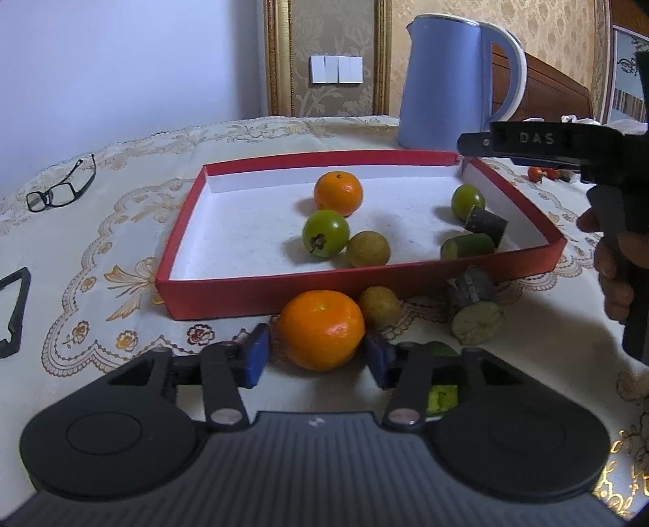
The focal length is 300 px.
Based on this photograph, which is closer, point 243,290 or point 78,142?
point 243,290

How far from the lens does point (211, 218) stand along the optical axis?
269 mm

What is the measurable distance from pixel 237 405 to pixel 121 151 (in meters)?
0.617

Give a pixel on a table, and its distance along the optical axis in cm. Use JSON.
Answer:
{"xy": [134, 227], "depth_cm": 26.3}

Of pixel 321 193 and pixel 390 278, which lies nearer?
pixel 390 278

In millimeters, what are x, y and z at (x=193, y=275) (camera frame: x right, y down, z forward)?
(-89, 14, 208)

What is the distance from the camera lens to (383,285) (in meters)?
0.172

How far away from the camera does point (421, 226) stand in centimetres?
25.9

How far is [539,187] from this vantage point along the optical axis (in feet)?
1.155

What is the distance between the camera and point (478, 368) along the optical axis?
0.245ft

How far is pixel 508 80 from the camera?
0.977 meters

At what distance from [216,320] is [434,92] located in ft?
1.336

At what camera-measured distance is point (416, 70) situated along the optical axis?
371 millimetres

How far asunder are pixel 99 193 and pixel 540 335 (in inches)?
20.14

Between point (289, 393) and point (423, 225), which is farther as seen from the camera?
point (423, 225)

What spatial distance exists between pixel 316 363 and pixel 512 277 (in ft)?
0.540

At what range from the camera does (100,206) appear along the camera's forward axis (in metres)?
0.306

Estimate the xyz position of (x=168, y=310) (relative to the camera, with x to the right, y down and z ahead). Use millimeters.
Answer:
(-90, 33, 167)

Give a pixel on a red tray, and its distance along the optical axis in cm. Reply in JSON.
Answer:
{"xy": [365, 284], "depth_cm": 16.9}
